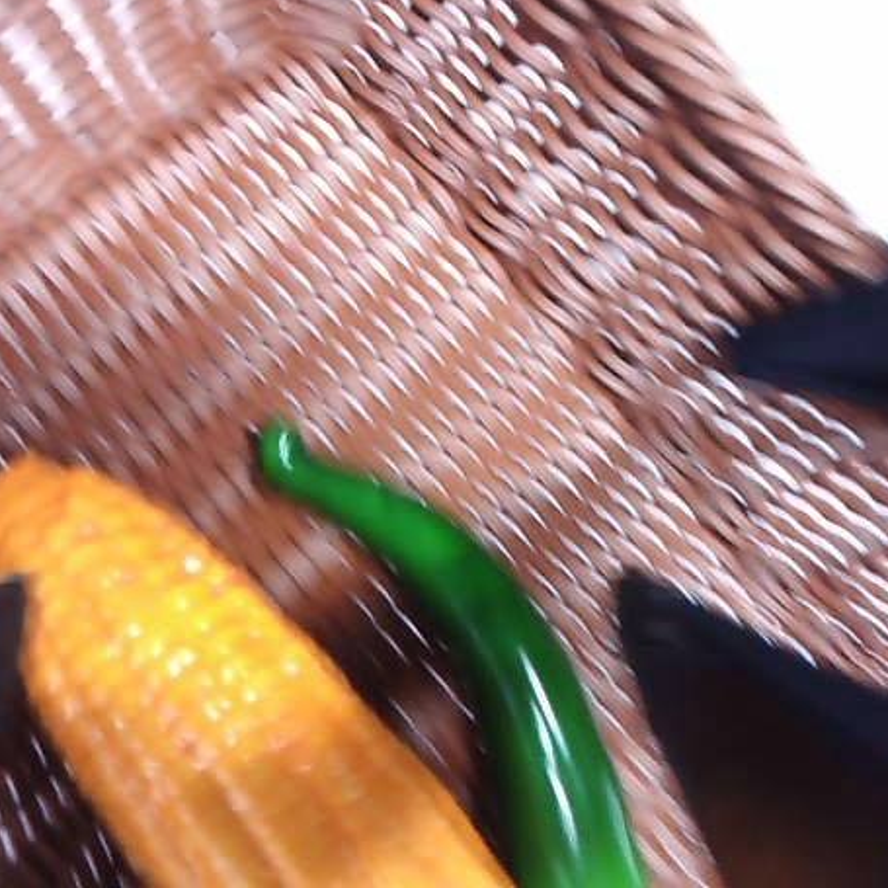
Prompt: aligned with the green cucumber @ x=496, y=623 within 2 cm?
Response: No.

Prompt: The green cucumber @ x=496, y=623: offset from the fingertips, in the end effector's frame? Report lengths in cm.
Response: right by 3.4, down by 3.0 and forward by 4.9

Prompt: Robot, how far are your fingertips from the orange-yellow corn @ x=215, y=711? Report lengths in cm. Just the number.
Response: 1.9

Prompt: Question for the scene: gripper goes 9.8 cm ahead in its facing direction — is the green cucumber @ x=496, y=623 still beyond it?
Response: No.

